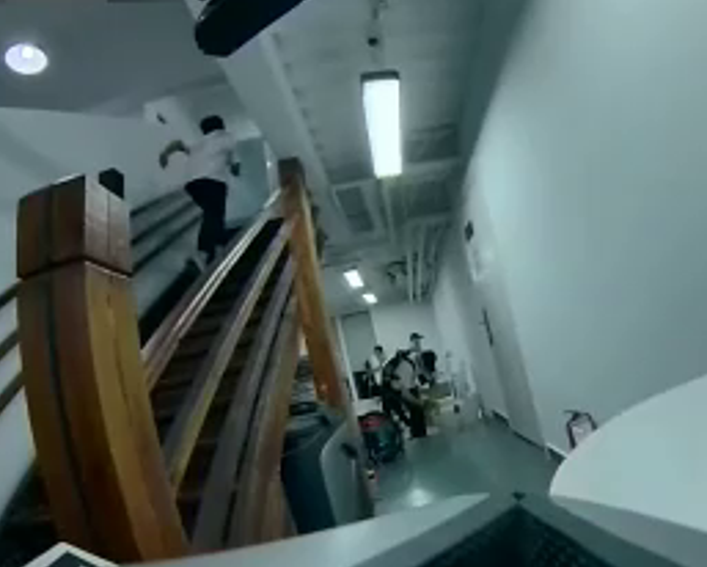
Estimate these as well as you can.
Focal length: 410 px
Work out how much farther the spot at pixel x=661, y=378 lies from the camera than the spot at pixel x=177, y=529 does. approximately 0.27 meters
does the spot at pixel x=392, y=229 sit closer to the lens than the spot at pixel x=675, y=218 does no
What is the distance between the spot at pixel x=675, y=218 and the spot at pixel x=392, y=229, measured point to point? approximately 3.64 meters
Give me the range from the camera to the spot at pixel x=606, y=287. approximately 1.29 meters
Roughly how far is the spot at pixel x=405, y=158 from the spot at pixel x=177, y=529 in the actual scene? approximately 3.30 meters
